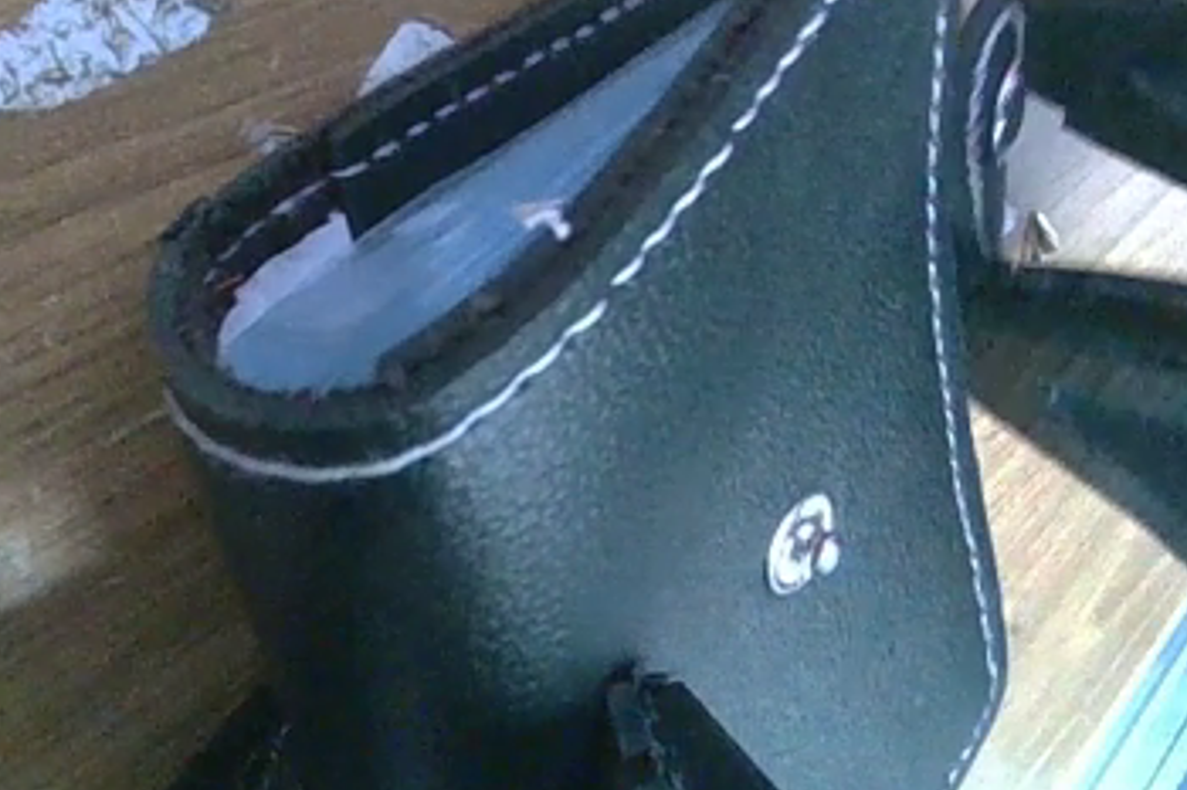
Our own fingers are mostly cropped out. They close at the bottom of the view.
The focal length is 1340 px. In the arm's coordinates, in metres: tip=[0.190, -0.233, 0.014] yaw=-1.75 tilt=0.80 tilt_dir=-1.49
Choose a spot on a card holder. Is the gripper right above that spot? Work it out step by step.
Card holder: pixel (625, 439)
Going straight down, the gripper lands at: (459, 758)
Error right in the image ≈ 0.002 m
Error up in the image ≈ 0.027 m
Image right, in the arm's axes = (cos(yaw), sin(yaw)) = (cos(-1.75), sin(-1.75)) = (-0.178, -0.984)
Image up, in the arm's axes = (-sin(yaw), cos(yaw)) = (0.984, -0.178)
Move = error right × image right + error up × image up = 0.002 × (-0.178, -0.984) + 0.027 × (0.984, -0.178) = (0.026, -0.007) m
Goal = tip + move = (0.190, -0.233) + (0.026, -0.007) = (0.216, -0.240) m
Length of the move = √(0.026² + (-0.007)²) = 0.027 m
Lined up (within 0.02 m)? 0.027 ≥ 0.02, so no
